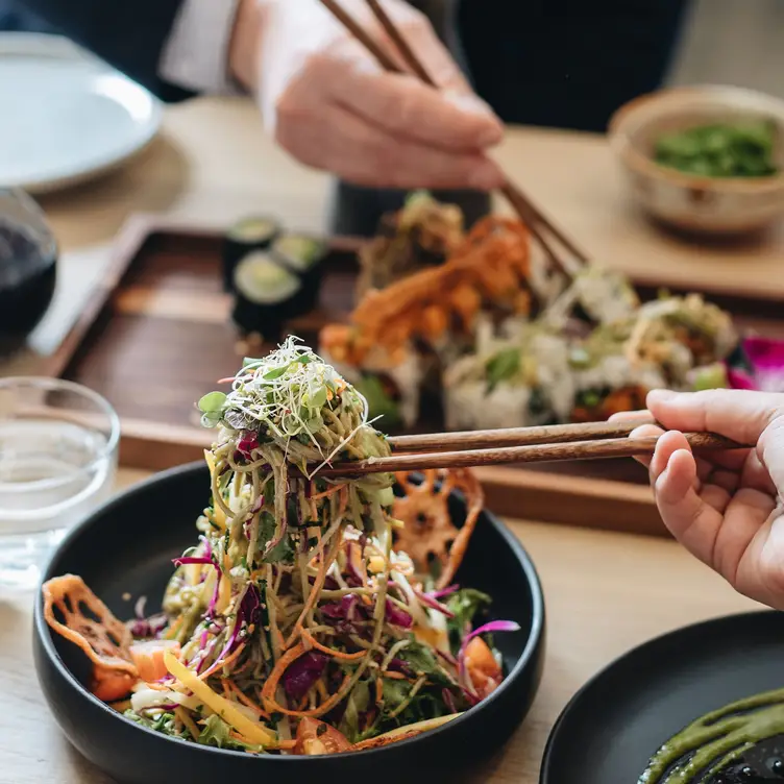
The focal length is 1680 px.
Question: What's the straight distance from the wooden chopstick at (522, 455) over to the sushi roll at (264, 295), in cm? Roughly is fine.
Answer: 30

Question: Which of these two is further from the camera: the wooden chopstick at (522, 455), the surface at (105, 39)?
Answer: surface at (105, 39)

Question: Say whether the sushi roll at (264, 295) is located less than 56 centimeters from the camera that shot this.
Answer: No

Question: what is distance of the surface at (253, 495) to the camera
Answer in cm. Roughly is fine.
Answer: 56

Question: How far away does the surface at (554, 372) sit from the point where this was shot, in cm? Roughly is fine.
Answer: 76

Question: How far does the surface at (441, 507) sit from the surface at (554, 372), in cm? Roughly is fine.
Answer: 13

